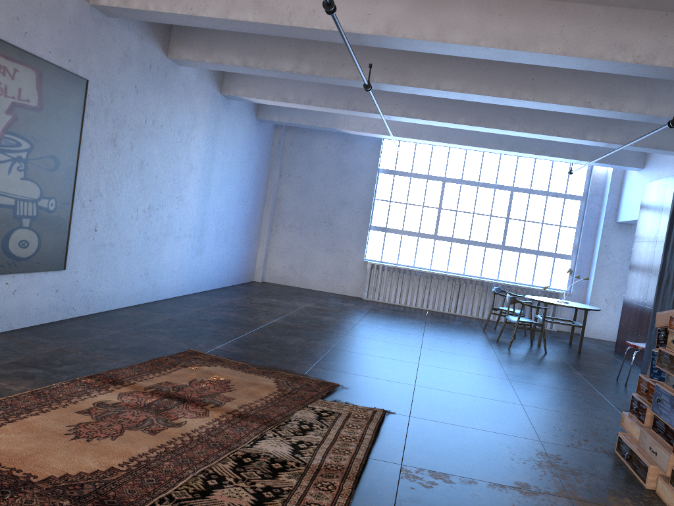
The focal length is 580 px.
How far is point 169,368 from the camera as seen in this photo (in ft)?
17.2

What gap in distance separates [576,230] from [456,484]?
10260mm

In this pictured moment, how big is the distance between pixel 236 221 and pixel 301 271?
7.85 feet

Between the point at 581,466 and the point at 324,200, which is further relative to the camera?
the point at 324,200

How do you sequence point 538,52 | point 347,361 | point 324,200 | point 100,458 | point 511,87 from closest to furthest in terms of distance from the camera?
point 100,458
point 538,52
point 347,361
point 511,87
point 324,200

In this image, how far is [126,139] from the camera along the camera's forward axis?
7.36 m

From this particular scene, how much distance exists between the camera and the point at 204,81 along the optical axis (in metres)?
9.30

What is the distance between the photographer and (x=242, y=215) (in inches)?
474

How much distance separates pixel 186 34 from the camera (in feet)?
26.2

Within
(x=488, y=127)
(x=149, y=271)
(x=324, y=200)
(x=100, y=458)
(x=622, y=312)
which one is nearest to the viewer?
(x=100, y=458)

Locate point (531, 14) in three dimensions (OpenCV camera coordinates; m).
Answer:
(1.64, -2.43, 5.65)

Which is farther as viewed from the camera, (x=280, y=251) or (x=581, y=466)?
(x=280, y=251)

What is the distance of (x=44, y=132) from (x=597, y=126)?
25.4ft

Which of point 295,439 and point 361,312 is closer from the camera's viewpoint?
point 295,439

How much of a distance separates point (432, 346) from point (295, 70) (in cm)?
432

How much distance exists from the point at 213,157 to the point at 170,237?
1.87 metres

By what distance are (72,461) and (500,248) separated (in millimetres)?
11063

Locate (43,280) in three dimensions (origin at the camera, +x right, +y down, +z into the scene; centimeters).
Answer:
(-339, 16, 622)

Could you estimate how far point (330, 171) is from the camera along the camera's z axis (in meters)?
13.4

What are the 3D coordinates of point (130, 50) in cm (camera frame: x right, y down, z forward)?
(-283, -263, 714)

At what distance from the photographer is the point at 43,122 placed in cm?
582

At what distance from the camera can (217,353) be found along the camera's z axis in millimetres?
6173

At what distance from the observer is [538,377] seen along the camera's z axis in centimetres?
742
